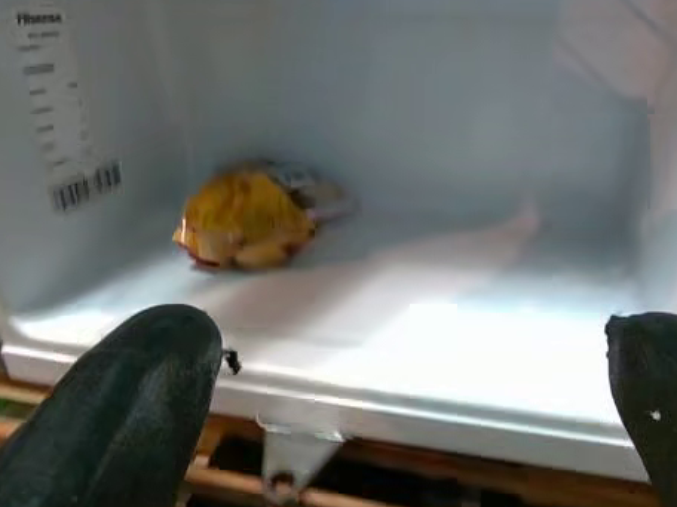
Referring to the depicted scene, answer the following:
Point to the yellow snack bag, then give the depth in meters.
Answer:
(248,218), 0.384 meters

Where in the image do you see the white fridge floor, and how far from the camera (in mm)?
[481, 326], 323 mm

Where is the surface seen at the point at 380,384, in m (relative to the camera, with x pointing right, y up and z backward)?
(0.021, -0.064, -0.291)

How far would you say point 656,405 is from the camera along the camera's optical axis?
83 millimetres

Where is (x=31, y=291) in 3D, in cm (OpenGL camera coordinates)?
(-18.2, -2.3, -36.3)

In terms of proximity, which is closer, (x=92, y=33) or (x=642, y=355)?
(x=642, y=355)

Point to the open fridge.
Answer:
(377, 89)

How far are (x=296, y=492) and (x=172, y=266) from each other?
183 millimetres

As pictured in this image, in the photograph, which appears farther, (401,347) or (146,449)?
(401,347)

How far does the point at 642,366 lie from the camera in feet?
0.285

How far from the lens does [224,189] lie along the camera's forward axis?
0.396m

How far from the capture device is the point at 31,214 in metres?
0.360

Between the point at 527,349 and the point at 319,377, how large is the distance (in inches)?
4.22

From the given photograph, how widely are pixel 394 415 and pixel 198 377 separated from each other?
0.208m

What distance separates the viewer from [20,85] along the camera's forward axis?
346 mm

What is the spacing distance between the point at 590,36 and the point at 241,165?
262 millimetres

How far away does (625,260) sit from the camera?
35.9cm

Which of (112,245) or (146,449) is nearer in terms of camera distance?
(146,449)

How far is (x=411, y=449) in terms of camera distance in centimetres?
30.9

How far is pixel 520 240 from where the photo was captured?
0.398 metres
